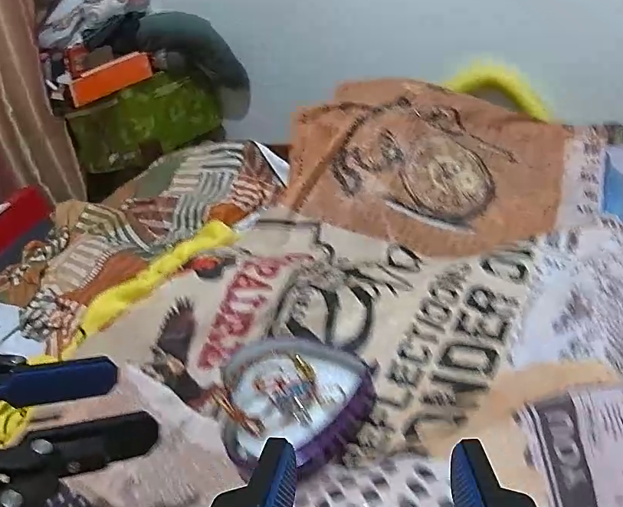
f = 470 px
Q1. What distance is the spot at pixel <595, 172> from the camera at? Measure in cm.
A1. ~61.5 centimetres

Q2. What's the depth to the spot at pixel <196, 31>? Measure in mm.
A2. ~1502 millimetres

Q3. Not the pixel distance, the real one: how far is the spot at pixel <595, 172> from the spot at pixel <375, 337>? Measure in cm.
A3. ~50.4 centimetres

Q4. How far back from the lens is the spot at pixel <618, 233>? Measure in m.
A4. ~0.407 metres

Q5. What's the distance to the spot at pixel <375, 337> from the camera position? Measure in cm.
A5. ~33.8 centimetres

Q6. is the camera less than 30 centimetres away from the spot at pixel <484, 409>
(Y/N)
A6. Y

